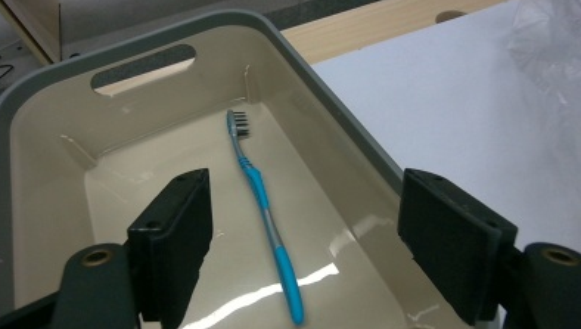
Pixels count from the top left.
How much more distant than the spot at pixel (264, 273) is the spot at pixel (395, 58)? (Unit: cm) No need to be exact. Return JSON.

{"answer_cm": 12}

Please tell me the depth of the spot at pixel (301, 117) as seen from the camera. (Unit: cm) No need to be exact. Return JSON.

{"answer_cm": 24}

Please report the distance between the lens and the spot at pixel (34, 217). (Unit: cm) No need to be exact. Return JSON.

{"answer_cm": 18}

Measure the straight-line distance from the spot at pixel (9, 105) to the spot at pixel (301, 117). (Unit: cm) No need to be exact. Return JSON.

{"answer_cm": 20}

Estimate how far from the lens the spot at pixel (263, 295) is. (Unit: cm) No need to be exact. Return JSON.

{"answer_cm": 21}

How do the spot at pixel (372, 83) and the spot at pixel (9, 105) compare, which is closer to the camera? Return JSON.

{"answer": "spot at pixel (9, 105)"}

